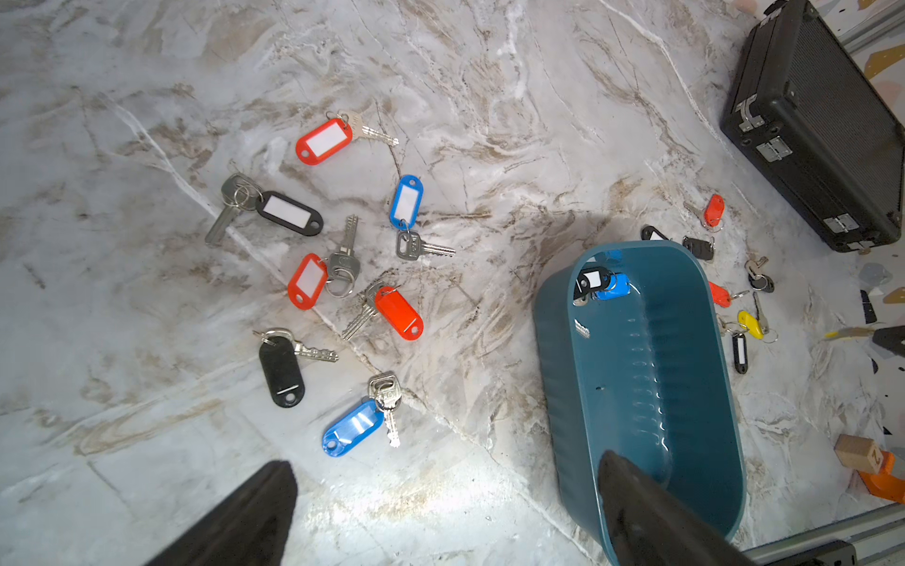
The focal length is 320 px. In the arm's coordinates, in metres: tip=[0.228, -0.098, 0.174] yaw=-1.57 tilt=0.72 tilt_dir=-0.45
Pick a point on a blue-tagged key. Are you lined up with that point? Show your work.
Blue-tagged key: pixel (363, 421)
Spot straight below the gripper: (373, 399)
Error right in the picture: about -0.007 m
Error up in the picture: about -0.015 m
Picture right, in the arm's axes = (cos(yaw), sin(yaw)) = (cos(-1.57), sin(-1.57)) = (0.001, -1.000)
Picture up, in the arm's axes = (-sin(yaw), cos(yaw)) = (1.000, 0.001)
Move = error right * picture right + error up * picture up = -0.007 * (0.001, -1.000) + (-0.015) * (1.000, 0.001) = (-0.015, 0.007) m
Goal = tip + move = (0.228, -0.098) + (-0.015, 0.007) = (0.213, -0.091) m
Length of the move = sqrt((-0.015)^2 + 0.007^2) = 0.017 m
Lined up (within 0.02 m)? 0.017 < 0.02, so yes
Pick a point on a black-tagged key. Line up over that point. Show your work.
Black-tagged key: pixel (278, 352)
Spot straight below the gripper: (373, 399)
Error right in the picture: about -0.068 m
Error up in the picture: about 0.034 m
Picture right, in the arm's axes = (cos(yaw), sin(yaw)) = (cos(-1.57), sin(-1.57)) = (0.001, -1.000)
Picture up, in the arm's axes = (-sin(yaw), cos(yaw)) = (1.000, 0.001)
Move = error right * picture right + error up * picture up = -0.068 * (0.001, -1.000) + 0.034 * (1.000, 0.001) = (0.034, 0.068) m
Goal = tip + move = (0.228, -0.098) + (0.034, 0.068) = (0.262, -0.030) m
Length of the move = sqrt(0.034^2 + 0.068^2) = 0.076 m
Lined up to begin with (within 0.02 m)? 0.076 >= 0.02, so no
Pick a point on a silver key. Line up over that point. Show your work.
Silver key: pixel (413, 246)
Spot straight below the gripper: (373, 399)
Error right in the picture: about 0.029 m
Error up in the picture: about 0.116 m
Picture right, in the arm's axes = (cos(yaw), sin(yaw)) = (cos(-1.57), sin(-1.57)) = (0.001, -1.000)
Picture up, in the arm's axes = (-sin(yaw), cos(yaw)) = (1.000, 0.001)
Move = error right * picture right + error up * picture up = 0.029 * (0.001, -1.000) + 0.116 * (1.000, 0.001) = (0.116, -0.029) m
Goal = tip + move = (0.228, -0.098) + (0.116, -0.029) = (0.344, -0.127) m
Length of the move = sqrt(0.116^2 + (-0.029)^2) = 0.120 m
Lined up to begin with (within 0.02 m)? 0.120 >= 0.02, so no
